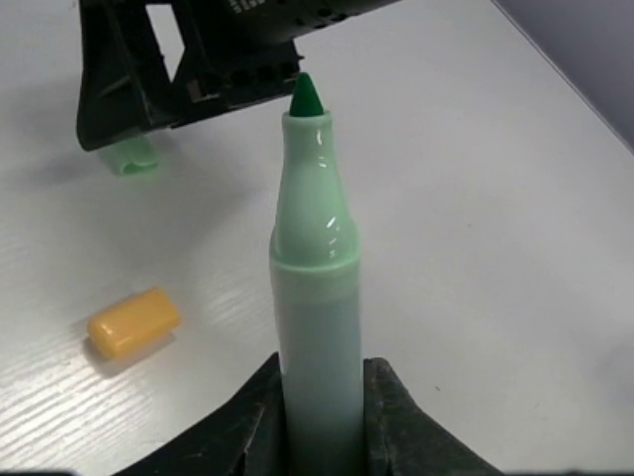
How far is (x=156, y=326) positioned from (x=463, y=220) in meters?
0.258

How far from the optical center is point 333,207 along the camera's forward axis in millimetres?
95

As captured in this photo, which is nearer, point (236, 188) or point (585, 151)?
point (236, 188)

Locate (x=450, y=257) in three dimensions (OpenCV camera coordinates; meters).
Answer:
(0.095, 0.014, 0.443)

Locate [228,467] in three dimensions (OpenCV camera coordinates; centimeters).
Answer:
(-1.1, 3.0, 7.9)

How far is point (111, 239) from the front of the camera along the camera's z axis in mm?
343

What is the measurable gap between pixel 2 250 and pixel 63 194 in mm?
47

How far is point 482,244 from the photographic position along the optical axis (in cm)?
46.5

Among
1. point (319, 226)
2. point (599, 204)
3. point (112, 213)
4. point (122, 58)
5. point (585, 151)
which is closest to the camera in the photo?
point (319, 226)

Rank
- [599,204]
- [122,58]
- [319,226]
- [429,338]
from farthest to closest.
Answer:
[599,204]
[429,338]
[122,58]
[319,226]

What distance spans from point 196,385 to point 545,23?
63.1 centimetres

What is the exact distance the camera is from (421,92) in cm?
55.0

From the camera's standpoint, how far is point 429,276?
423mm

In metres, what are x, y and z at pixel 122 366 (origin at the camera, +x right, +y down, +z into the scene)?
(-0.094, 0.062, 0.303)

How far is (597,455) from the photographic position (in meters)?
0.388

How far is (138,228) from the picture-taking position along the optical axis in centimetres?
35.4

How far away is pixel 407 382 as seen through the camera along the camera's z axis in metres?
0.363

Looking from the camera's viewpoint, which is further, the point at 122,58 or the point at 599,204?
the point at 599,204

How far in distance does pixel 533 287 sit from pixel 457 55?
26.3 centimetres

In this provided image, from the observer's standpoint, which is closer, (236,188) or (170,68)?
(236,188)

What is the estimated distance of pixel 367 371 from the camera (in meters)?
0.125

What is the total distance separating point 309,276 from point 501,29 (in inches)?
26.31

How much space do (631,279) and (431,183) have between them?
0.658 ft
